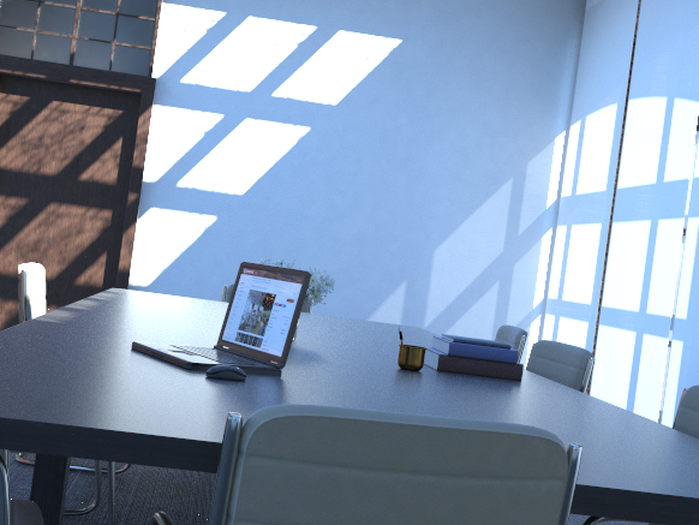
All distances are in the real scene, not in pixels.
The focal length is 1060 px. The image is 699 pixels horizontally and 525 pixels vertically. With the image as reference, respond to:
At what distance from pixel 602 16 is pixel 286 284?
655 centimetres

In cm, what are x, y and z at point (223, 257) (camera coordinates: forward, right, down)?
(890, -105, -4)

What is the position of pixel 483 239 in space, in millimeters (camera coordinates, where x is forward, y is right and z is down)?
(9168, 1148, -197)

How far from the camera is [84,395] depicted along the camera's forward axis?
201cm

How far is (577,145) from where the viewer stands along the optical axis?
8897mm

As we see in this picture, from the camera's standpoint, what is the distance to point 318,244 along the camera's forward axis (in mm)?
8995

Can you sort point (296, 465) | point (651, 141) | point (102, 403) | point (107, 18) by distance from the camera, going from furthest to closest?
point (107, 18) > point (651, 141) > point (102, 403) > point (296, 465)

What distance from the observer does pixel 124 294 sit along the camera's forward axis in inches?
218

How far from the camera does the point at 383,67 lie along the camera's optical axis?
9040 millimetres

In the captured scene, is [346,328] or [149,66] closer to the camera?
[346,328]

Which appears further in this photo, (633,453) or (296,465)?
(633,453)

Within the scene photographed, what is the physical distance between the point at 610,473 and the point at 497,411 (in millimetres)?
726

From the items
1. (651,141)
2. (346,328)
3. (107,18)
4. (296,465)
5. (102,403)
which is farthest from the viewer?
(107,18)

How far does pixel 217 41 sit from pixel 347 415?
7747 mm

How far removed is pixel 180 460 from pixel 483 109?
7753 millimetres

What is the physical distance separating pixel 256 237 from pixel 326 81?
4.75 ft

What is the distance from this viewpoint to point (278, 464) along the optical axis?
4.82 feet

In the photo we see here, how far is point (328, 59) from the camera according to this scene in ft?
29.5

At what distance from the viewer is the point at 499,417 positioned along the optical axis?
255cm

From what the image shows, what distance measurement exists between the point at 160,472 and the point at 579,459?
382 cm

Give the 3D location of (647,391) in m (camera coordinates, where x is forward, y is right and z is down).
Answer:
(6.87, 1.91, 0.82)

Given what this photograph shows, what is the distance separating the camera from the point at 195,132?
8857 millimetres

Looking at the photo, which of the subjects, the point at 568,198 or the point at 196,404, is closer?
the point at 196,404
